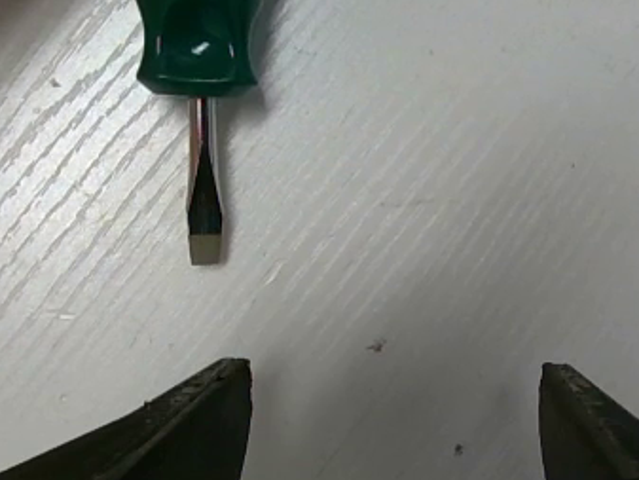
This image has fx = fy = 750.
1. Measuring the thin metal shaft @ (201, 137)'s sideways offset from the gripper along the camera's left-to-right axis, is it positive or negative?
negative
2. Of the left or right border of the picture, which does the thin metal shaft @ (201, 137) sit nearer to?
left
